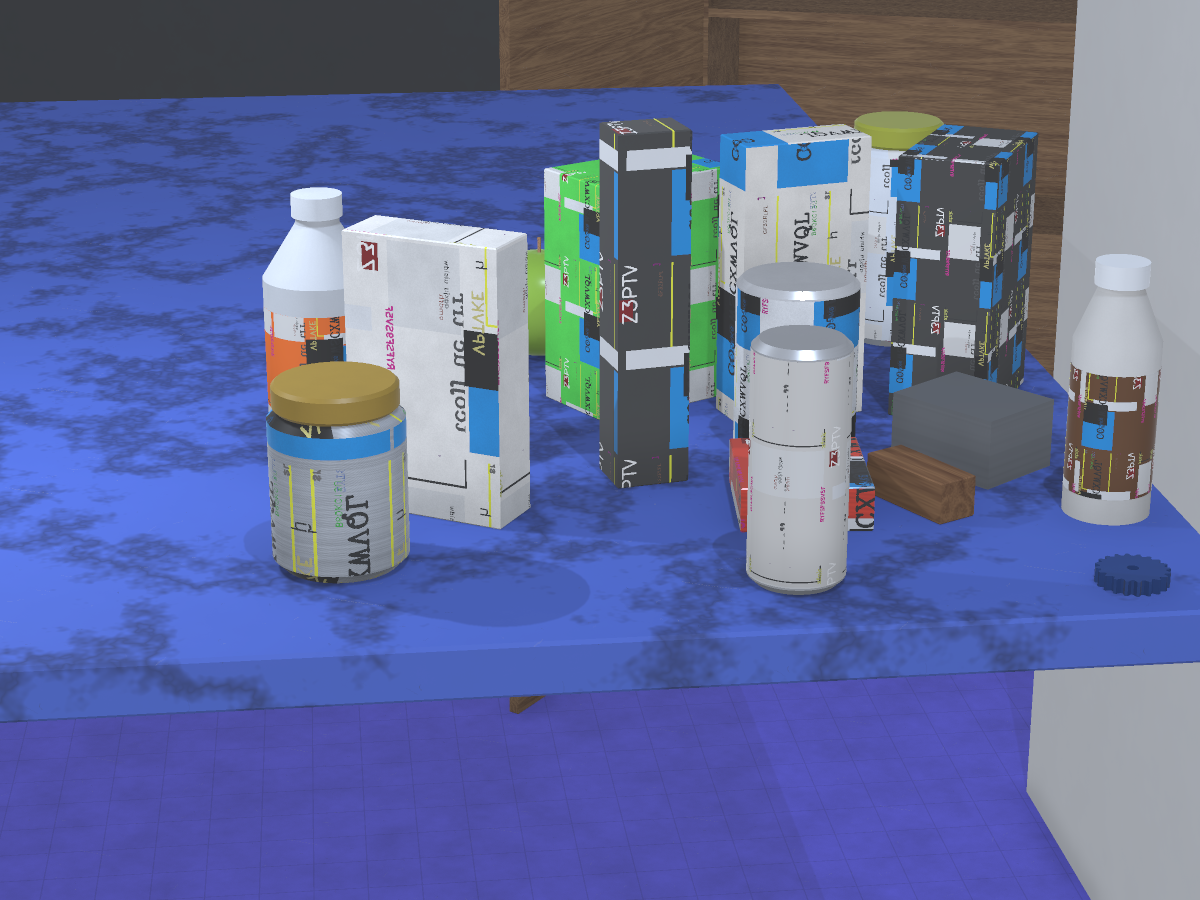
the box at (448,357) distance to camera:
4.4 ft
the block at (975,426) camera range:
4.7 ft
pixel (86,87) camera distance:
14.3 ft
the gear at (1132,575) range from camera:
4.2 ft
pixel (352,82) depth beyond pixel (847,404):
9.8 ft
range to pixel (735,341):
4.8 ft
